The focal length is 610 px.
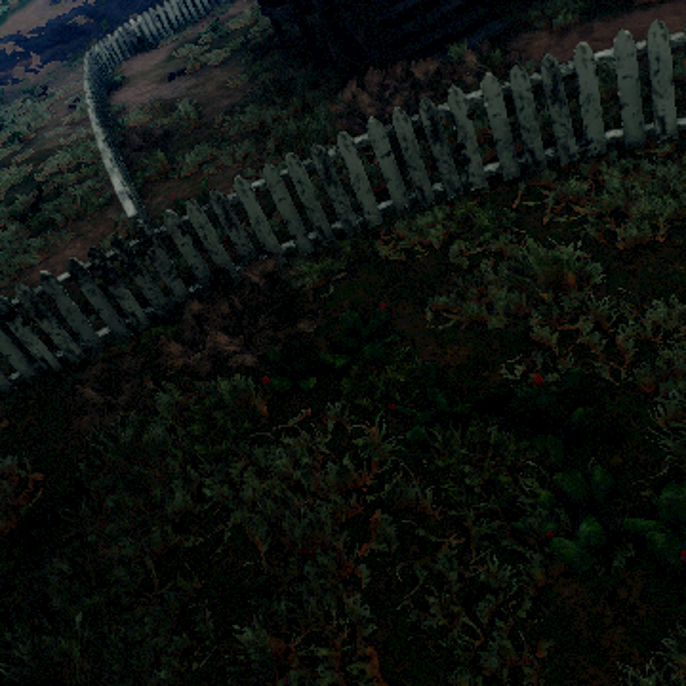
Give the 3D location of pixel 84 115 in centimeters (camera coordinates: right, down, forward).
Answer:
(-616, -542, 1320)

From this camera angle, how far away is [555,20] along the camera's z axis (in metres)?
7.43

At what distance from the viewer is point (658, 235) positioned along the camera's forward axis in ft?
14.9

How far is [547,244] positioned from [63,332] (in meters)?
4.37

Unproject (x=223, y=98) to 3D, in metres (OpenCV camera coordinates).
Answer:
(-2.17, -4.48, 10.42)

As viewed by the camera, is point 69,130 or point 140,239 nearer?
point 140,239

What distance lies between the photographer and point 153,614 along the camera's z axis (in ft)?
12.5

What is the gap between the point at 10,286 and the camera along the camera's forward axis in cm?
769

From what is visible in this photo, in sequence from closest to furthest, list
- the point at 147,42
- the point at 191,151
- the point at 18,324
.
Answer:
1. the point at 18,324
2. the point at 191,151
3. the point at 147,42

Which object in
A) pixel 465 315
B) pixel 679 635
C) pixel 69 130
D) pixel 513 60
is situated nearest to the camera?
pixel 679 635

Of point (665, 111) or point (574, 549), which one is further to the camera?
point (665, 111)

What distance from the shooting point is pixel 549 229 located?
5.10 m

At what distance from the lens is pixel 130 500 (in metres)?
4.17

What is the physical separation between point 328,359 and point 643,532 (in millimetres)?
2082

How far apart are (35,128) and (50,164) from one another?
14.4 ft

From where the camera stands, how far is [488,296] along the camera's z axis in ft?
15.3

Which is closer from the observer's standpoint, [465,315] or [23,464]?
[465,315]

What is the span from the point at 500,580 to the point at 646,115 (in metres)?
4.30

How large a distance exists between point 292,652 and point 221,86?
33.4ft

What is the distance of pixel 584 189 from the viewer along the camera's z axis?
5116 mm

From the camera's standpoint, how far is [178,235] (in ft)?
17.7

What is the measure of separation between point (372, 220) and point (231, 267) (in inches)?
55.9

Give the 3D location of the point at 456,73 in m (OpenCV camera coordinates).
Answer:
(1.32, -3.19, 7.04)
